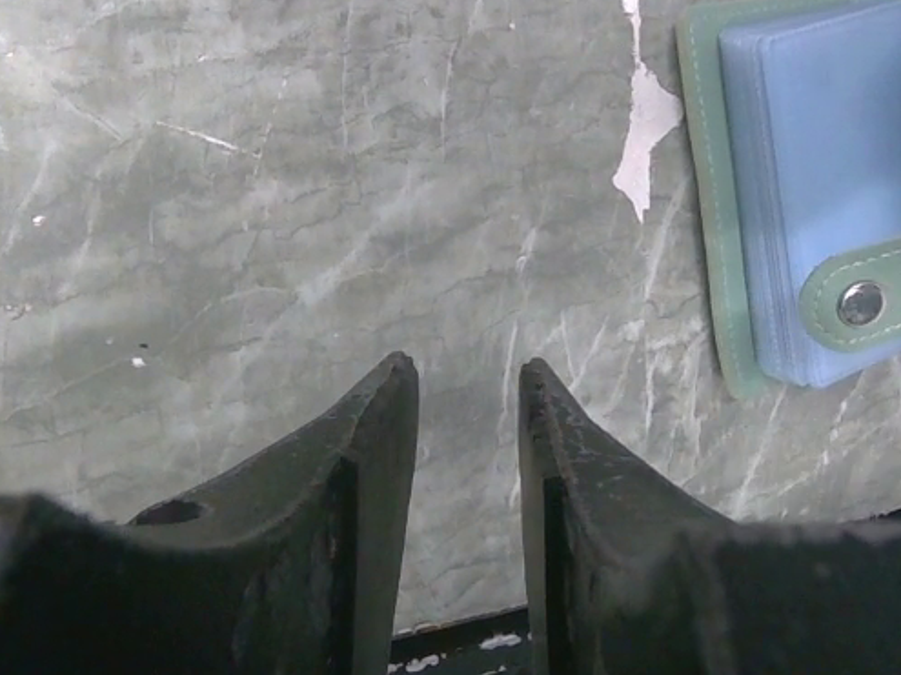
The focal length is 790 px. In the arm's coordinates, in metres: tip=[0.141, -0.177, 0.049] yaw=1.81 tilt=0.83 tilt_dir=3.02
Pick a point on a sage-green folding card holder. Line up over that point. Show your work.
Sage-green folding card holder: pixel (792, 57)
Spot straight below the gripper: (407, 329)
Offset right in the picture ≈ 0.090 m
Offset up in the picture ≈ 0.066 m
Picture right, in the arm's axes = (cos(yaw), sin(yaw)) = (cos(1.81), sin(1.81)) = (-0.237, 0.972)
Picture up, in the arm's axes = (-sin(yaw), cos(yaw)) = (-0.972, -0.237)
Move = offset right × picture right + offset up × picture up = 0.090 × (-0.237, 0.972) + 0.066 × (-0.972, -0.237) = (-0.085, 0.072) m
Target = tip + move = (0.141, -0.177) + (-0.085, 0.072) = (0.056, -0.105) m
Distance to move = √((-0.085)² + 0.072²) = 0.111 m
Lined up before moving (within 0.02 m)? 0.111 ≥ 0.02, so no
